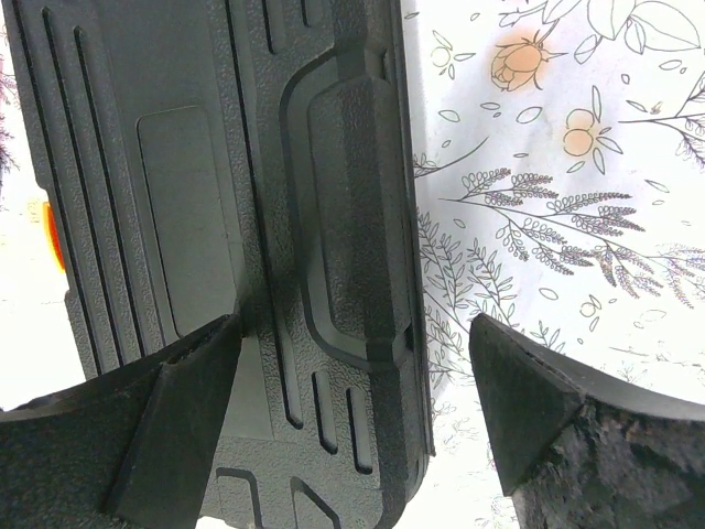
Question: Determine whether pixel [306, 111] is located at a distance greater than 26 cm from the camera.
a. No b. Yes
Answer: a

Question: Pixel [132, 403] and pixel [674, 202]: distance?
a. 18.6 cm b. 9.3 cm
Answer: a

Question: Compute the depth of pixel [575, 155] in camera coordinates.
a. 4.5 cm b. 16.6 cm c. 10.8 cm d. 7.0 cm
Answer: b

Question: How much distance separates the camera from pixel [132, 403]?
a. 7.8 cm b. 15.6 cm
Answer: a

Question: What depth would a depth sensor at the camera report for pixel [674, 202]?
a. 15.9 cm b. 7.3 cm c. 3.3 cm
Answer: a

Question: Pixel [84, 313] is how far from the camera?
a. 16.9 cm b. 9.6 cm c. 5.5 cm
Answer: a

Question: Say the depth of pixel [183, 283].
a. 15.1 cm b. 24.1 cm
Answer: a

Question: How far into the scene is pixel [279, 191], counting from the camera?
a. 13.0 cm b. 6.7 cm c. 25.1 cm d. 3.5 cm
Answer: a

